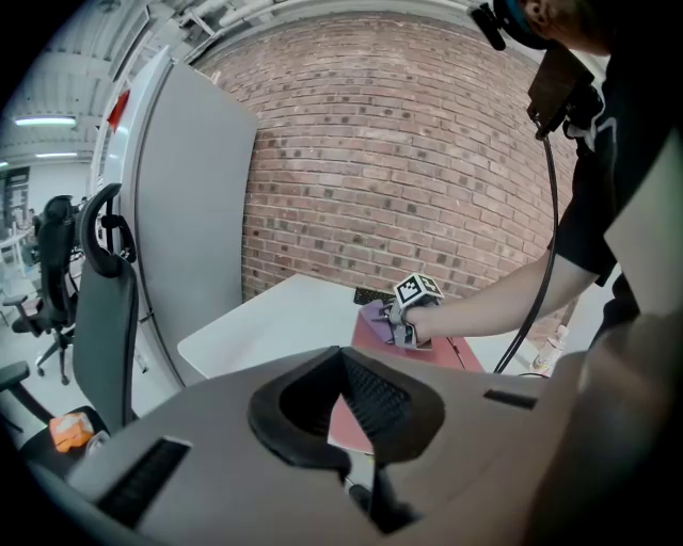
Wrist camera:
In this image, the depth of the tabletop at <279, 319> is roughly 0.433 meters.
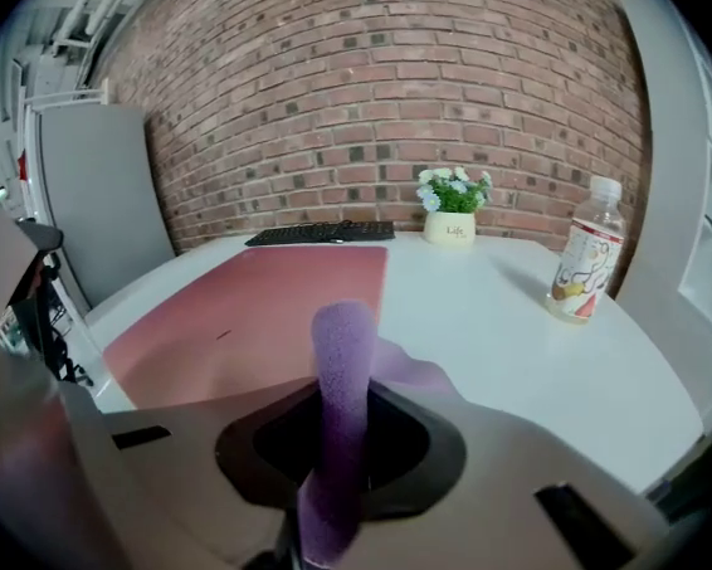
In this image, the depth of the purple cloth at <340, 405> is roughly 0.081 meters.
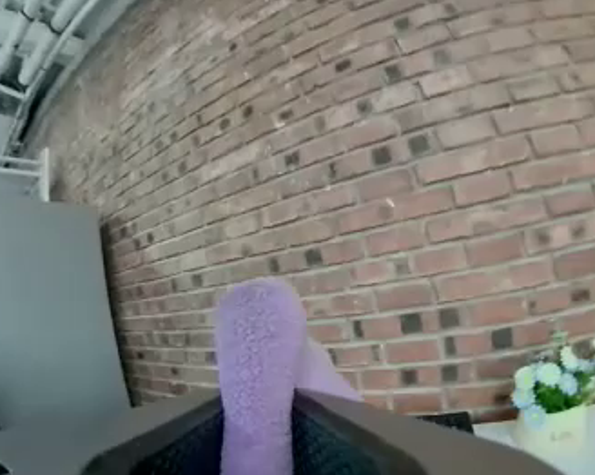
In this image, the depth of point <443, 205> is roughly 0.525 meters.
